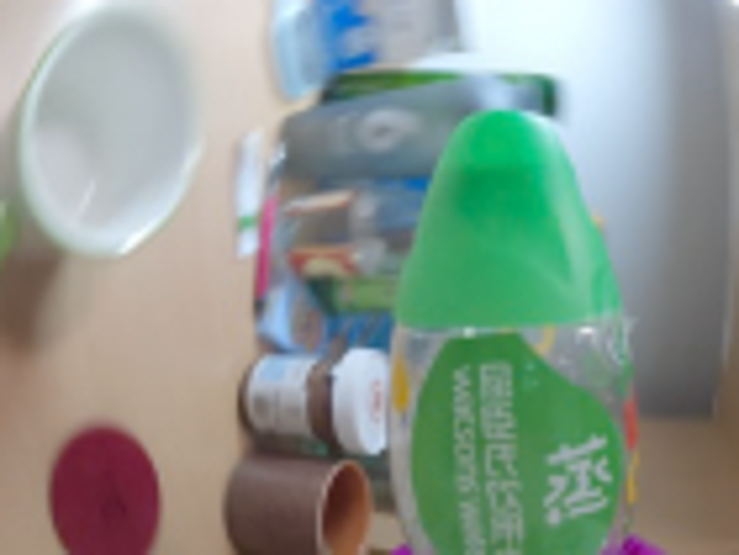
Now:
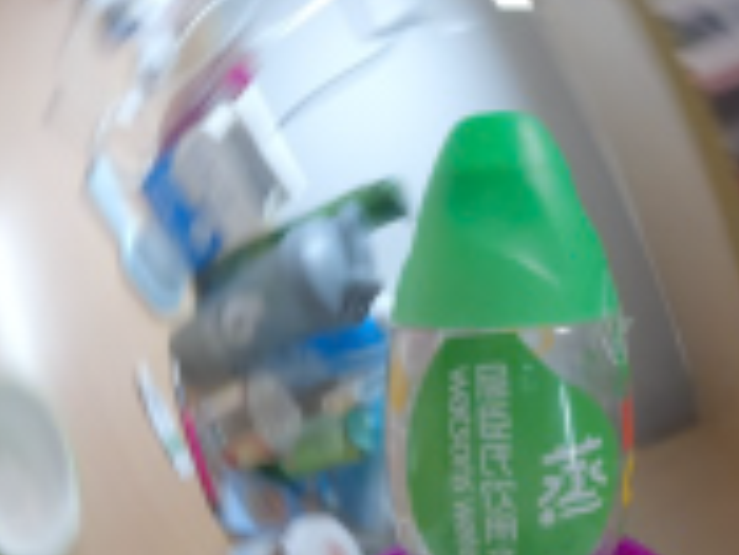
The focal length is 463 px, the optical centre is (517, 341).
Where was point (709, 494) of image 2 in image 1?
[711, 474]
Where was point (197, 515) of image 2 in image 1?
[238, 306]
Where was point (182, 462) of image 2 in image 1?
[246, 241]
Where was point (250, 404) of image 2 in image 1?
[355, 214]
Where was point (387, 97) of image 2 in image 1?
[555, 16]
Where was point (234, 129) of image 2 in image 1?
out of view
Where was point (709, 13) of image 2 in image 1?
out of view
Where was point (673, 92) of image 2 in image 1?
out of view
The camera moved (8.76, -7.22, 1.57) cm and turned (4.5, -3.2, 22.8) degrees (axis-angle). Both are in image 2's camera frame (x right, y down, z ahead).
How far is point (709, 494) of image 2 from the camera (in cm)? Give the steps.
Match in image 1: (711, 474)
Lens distortion: too large to triangulate
Depth by eye ≈ 41.5 cm
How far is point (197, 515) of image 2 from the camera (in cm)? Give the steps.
Match in image 1: (238, 306)
Lens distortion: too large to triangulate
Depth by eye ≈ 30.8 cm
